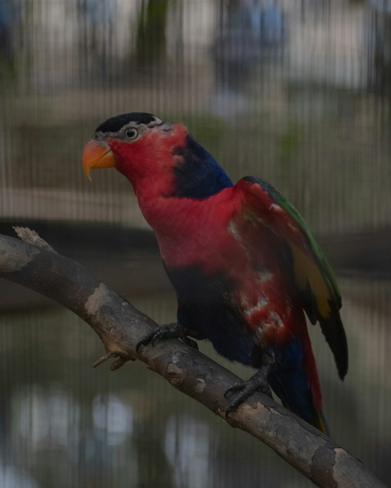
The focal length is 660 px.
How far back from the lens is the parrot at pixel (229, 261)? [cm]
47.7 cm

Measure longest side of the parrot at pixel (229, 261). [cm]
28.0 cm

